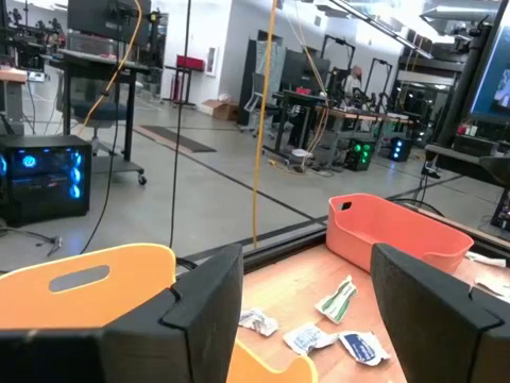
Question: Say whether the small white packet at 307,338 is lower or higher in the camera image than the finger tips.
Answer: Lower

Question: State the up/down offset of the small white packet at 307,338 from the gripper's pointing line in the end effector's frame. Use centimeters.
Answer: Down 20.2 centimeters

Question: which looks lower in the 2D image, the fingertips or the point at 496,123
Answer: The fingertips

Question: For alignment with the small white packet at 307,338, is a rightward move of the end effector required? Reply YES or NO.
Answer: YES

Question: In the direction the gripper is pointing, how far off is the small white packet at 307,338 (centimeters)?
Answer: Around 18.4 centimeters

